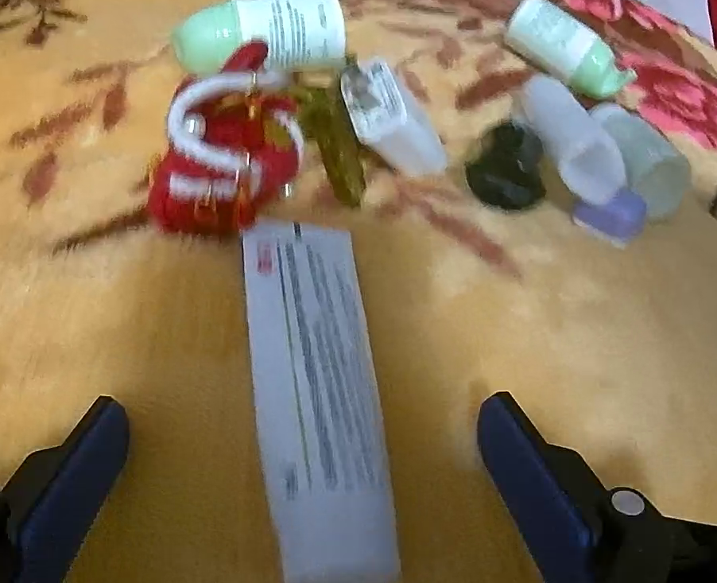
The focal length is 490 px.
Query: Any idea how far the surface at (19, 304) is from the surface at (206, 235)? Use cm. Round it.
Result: 7 centimetres
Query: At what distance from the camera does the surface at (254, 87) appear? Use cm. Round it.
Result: 14 centimetres
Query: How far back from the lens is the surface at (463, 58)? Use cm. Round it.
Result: 30 centimetres
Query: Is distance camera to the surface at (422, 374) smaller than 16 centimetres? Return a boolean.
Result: true
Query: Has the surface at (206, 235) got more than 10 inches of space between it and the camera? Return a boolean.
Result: false
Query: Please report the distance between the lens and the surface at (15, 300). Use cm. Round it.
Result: 12 centimetres
